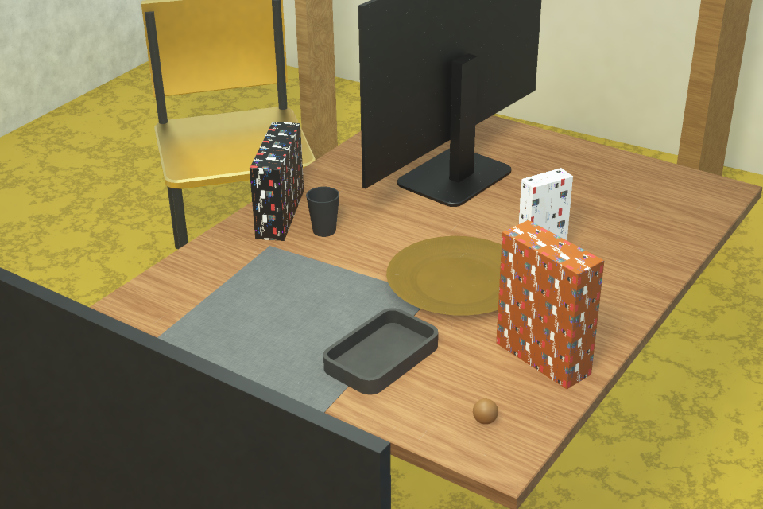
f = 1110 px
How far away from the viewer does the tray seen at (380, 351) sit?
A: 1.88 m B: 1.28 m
A
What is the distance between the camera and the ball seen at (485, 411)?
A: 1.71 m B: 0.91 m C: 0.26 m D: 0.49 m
A
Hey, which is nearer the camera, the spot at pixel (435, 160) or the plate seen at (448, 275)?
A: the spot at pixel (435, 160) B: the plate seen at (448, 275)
B
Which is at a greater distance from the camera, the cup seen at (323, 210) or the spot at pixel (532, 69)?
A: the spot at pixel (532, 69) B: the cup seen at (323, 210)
A
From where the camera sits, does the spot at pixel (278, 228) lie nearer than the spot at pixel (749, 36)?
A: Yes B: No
A
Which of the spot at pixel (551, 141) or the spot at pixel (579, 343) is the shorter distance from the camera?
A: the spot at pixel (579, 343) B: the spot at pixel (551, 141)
A
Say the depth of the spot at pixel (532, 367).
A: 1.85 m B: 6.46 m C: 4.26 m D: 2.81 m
A
